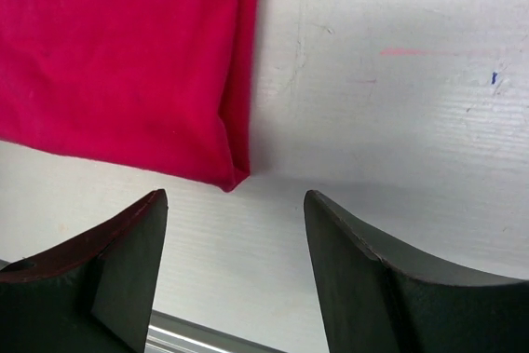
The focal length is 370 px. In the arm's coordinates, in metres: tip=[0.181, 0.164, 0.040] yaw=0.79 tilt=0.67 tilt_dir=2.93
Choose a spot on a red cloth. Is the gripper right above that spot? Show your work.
Red cloth: at (91, 42)
Going straight down, the gripper lands at: (260, 173)
Error right in the picture ≈ -0.088 m
Error up in the picture ≈ 0.059 m
Picture right, in the arm's axes = (cos(yaw), sin(yaw)) = (cos(0.79), sin(0.79)) = (0.704, 0.710)
Picture up, in the arm's axes = (-sin(yaw), cos(yaw)) = (-0.710, 0.704)
Move = error right · picture right + error up · picture up = -0.088 · (0.704, 0.710) + 0.059 · (-0.710, 0.704) = (-0.104, -0.021) m
Goal = tip + move = (0.181, 0.164) + (-0.104, -0.021) = (0.077, 0.143) m
Length of the move = √((-0.104)² + (-0.021)²) = 0.106 m
Lined up (within 0.02 m)? 0.106 ≥ 0.02, so no
